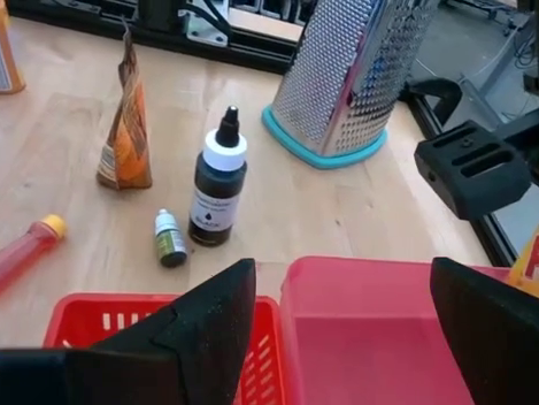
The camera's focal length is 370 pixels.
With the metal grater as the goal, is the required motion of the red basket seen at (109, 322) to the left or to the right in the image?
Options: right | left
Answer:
right
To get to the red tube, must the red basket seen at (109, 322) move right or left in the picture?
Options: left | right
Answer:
left
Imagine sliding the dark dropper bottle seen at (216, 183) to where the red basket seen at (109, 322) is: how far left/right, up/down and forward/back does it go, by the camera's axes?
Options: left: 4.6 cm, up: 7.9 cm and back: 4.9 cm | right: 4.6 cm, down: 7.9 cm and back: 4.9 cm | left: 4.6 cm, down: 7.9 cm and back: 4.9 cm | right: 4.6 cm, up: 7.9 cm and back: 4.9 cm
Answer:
left: 4.6 cm, down: 7.9 cm and back: 4.9 cm
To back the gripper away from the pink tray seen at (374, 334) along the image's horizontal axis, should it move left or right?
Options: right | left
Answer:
left
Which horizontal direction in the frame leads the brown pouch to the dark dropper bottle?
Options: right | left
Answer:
right
